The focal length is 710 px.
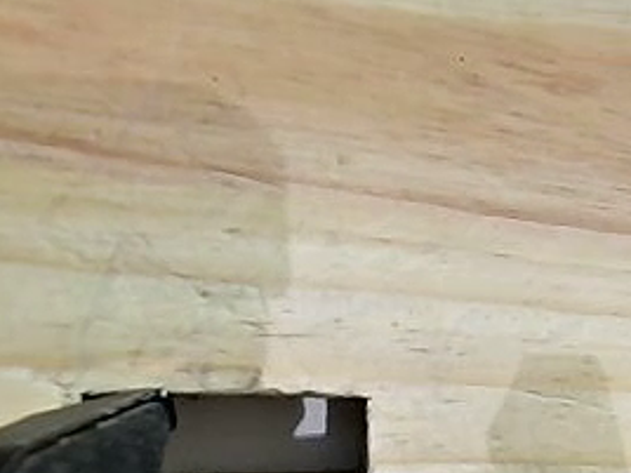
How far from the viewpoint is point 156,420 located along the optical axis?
9.0cm

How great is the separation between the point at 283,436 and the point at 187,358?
0.018 metres

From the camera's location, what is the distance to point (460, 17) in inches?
5.35

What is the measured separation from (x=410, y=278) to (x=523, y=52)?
0.168 feet

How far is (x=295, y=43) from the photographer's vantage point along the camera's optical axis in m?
0.127

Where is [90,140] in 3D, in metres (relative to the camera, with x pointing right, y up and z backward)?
(-0.033, 0.014, -0.114)

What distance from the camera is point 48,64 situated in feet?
0.386

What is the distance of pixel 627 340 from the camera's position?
11.5cm

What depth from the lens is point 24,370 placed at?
100 millimetres

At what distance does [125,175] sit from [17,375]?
3.3 centimetres

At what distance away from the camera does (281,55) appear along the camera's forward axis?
0.412 feet

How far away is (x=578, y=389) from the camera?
4.31 inches

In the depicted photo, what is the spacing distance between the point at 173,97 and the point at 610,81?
7.9cm

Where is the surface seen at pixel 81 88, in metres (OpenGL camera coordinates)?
(-0.035, 0.021, -0.117)

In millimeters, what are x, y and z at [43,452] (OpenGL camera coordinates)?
(-26, -21, -68)

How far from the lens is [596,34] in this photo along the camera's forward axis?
0.463 ft

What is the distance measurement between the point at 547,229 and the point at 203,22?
66 millimetres

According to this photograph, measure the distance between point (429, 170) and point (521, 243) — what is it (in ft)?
0.064
